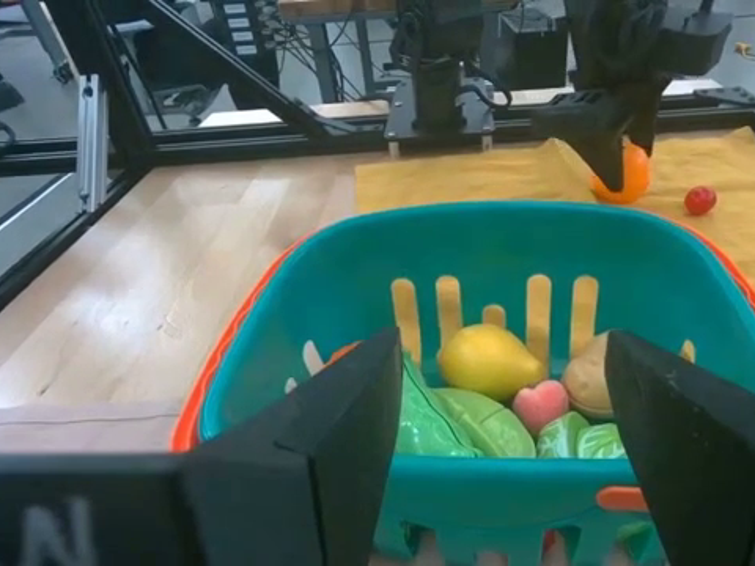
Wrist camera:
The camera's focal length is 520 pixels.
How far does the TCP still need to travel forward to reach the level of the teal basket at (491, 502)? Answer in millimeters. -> Roughly 25 mm.
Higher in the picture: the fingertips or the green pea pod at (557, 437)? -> In the picture, the fingertips appear higher than the green pea pod at (557, 437).
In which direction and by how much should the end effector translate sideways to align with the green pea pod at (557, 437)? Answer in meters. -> 0.035 m to the right, roughly.
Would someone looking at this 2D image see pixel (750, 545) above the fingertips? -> No.
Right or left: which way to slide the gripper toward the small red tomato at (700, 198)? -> I'm going with right.
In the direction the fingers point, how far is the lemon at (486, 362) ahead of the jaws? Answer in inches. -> The lemon at (486, 362) is 5.7 in ahead.
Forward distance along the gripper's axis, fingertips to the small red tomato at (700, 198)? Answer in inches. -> Something like 13.3 in.
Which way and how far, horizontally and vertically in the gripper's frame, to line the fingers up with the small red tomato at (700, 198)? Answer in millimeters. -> It's 197 mm to the right and 34 mm down.
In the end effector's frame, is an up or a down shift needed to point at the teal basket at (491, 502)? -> In the tool frame, the vertical direction toward the teal basket at (491, 502) is down.
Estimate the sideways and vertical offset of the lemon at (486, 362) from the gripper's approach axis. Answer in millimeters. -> To line the gripper up with the lemon at (486, 362) in its own frame, it should move 5 mm to the right and 82 mm down.
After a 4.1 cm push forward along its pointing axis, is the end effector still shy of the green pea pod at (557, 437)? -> yes
